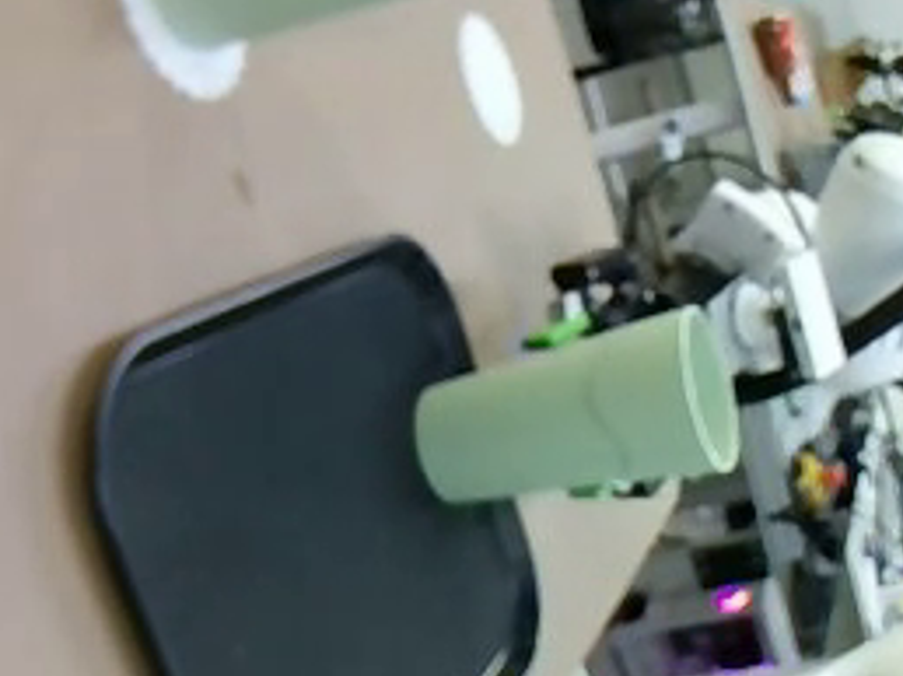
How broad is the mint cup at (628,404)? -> About 7.0 centimetres across.
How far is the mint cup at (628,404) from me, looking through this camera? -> The camera is 63.4 centimetres from the mint cup at (628,404).
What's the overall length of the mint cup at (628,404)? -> It's 17.2 centimetres long.
